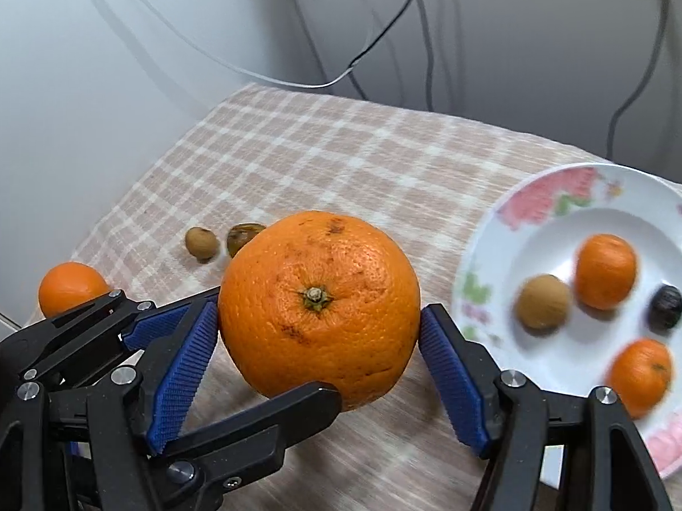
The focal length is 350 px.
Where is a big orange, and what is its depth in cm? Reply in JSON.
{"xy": [319, 299], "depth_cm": 10.0}
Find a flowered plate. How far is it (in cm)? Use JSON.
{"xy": [535, 228], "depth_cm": 16.9}
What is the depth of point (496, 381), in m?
0.071
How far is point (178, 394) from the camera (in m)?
0.077
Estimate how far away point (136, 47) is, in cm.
35.4
